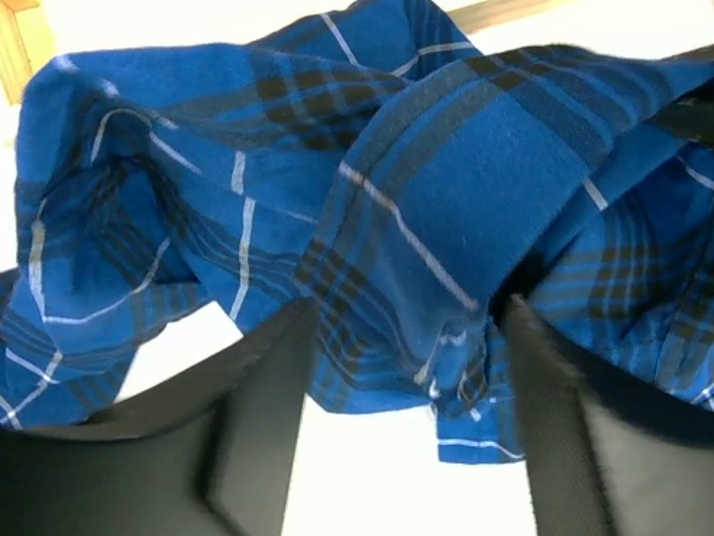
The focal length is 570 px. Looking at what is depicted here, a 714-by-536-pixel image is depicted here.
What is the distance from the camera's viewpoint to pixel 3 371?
13.85 inches

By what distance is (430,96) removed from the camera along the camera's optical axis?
5.20 inches

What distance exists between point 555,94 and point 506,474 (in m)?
0.308

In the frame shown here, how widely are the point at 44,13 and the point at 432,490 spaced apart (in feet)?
1.296

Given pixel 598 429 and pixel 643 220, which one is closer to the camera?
pixel 598 429

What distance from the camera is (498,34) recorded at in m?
0.379

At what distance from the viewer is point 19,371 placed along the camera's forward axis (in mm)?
352

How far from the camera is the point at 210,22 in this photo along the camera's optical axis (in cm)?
37.0

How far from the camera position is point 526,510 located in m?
0.372

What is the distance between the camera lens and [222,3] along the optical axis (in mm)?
371

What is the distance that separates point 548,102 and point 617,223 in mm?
136

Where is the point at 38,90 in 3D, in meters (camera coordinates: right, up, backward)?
(-0.087, 0.049, -0.159)

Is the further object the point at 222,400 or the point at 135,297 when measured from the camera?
the point at 135,297

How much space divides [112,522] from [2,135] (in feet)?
1.064

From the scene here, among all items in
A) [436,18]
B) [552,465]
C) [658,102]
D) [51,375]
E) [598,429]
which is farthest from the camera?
[51,375]

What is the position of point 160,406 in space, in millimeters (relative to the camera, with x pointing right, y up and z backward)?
(-27, -19, -82)

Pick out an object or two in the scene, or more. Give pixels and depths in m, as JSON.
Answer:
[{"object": "bunched cloth", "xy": [423, 180], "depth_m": 0.132}]

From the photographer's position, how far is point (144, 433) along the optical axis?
0.066 m
